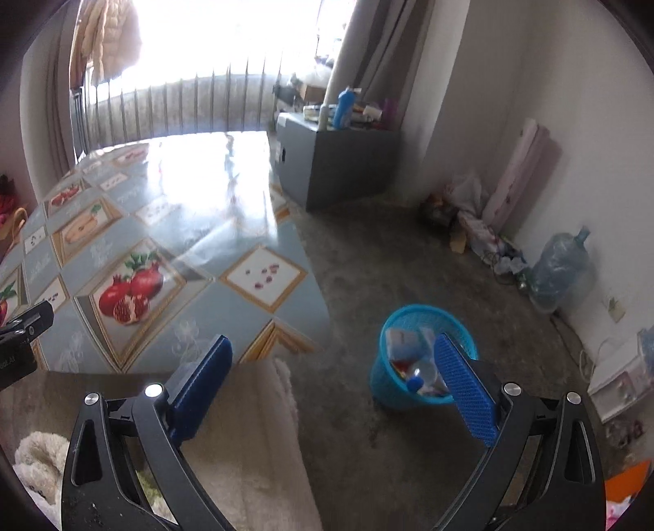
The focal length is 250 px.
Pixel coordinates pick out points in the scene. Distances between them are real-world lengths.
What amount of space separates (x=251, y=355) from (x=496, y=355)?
909 mm

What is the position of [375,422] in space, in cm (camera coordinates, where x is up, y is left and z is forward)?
(-39.8, -10.9, 56.2)

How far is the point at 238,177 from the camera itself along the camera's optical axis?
1.238 feet

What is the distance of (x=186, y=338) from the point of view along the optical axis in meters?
0.18

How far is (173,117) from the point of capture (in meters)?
1.59

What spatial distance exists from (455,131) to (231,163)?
1.21 meters

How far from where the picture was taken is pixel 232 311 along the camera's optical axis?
8.12 inches

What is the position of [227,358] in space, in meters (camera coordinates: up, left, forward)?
(-0.041, 0.049, 0.103)

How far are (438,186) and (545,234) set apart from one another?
719 mm

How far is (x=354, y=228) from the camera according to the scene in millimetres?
1122

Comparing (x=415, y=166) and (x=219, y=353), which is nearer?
(x=219, y=353)

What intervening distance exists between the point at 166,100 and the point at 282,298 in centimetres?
238.2

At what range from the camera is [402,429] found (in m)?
0.55

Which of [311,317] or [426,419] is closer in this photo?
[311,317]

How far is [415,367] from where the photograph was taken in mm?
484

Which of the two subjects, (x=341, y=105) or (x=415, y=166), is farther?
(x=415, y=166)

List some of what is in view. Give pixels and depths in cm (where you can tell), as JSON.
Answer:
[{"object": "concrete floor", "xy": [409, 253], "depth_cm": 106.4}, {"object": "bottle", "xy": [419, 374], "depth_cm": 46.4}, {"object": "water jug", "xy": [560, 270]}, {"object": "turquoise mesh wastebasket", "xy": [393, 384]}, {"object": "grey cabinet", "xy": [343, 163], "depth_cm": 109.5}]

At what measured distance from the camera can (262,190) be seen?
35.7 centimetres
